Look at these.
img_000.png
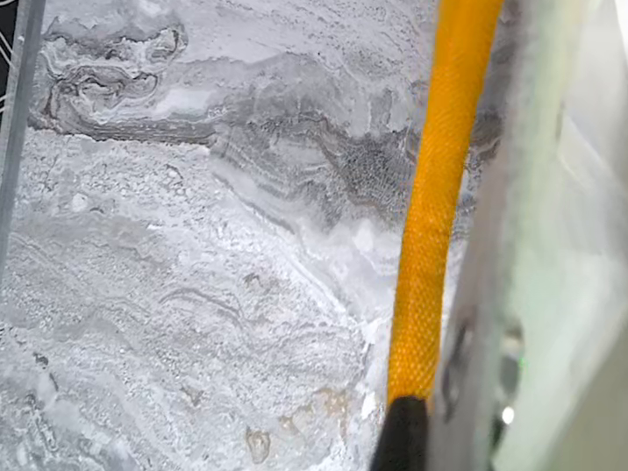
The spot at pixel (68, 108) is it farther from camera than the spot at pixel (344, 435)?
yes
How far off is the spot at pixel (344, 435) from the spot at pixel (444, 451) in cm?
24.7
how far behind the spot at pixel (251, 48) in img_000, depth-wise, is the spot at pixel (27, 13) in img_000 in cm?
9.9
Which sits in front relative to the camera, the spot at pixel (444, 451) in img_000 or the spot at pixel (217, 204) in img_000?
spot at pixel (444, 451) in img_000
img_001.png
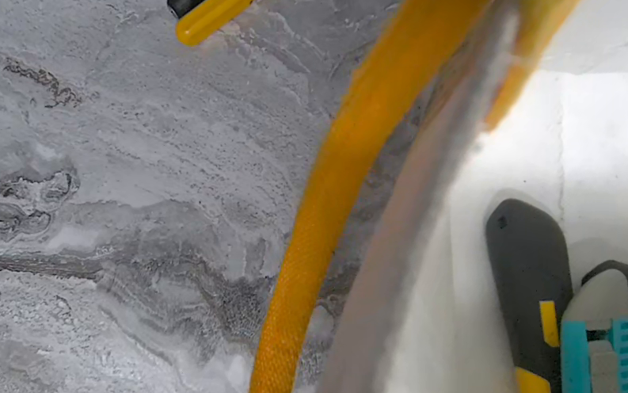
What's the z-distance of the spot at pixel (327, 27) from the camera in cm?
35.6
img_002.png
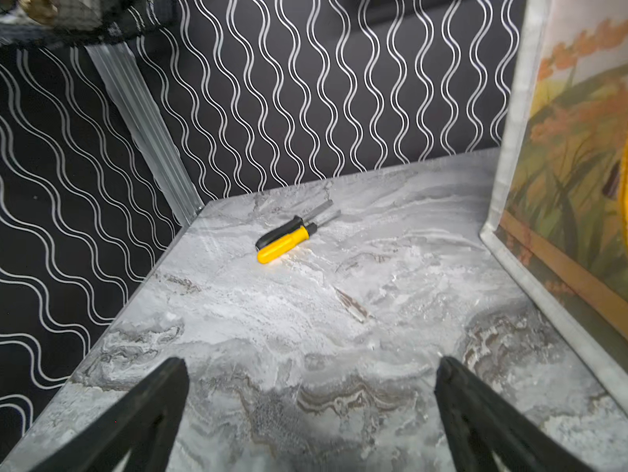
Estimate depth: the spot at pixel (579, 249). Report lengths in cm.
19.2
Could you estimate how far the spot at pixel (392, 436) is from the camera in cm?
17.7
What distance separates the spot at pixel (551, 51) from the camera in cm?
18.1
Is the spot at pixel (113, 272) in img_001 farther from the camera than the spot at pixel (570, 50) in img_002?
yes
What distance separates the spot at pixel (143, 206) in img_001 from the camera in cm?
34.0
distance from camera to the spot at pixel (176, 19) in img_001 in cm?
37.8
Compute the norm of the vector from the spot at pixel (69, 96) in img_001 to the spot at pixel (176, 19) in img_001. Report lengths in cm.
9.2
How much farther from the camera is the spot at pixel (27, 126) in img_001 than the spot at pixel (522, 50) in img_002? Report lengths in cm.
17.9
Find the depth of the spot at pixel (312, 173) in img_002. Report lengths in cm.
53.9
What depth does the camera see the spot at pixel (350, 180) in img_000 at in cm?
32.2
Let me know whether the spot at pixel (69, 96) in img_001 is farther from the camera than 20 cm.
yes
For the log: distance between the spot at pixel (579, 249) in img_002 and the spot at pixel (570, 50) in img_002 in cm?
12.7
